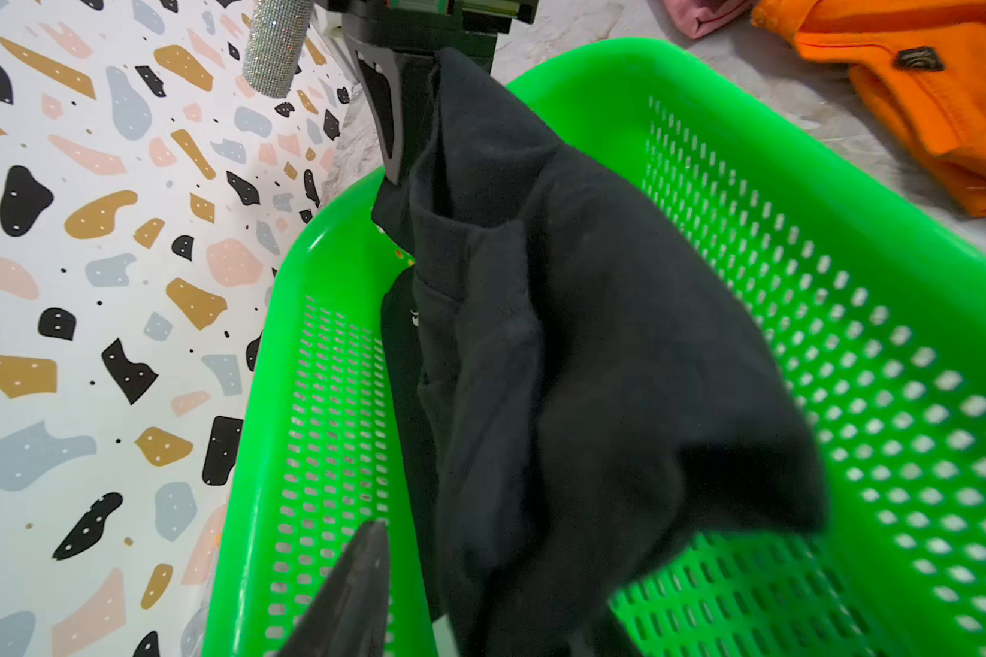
**Guess how far the orange t-shirt at (925, 11) is from the lens. Use a full sentence.**
The camera is separated from the orange t-shirt at (925, 11) by 237 mm.

**Can you see if the orange t-shirt at (925, 11) is left of the fingertips? True or false?**
False

**Does pointing the jaws straight at the orange t-shirt at (925, 11) require an upward or a downward shift in the gripper camera image? Use a full sentence.**
In image space, the end effector points at the orange t-shirt at (925, 11) after moving up.

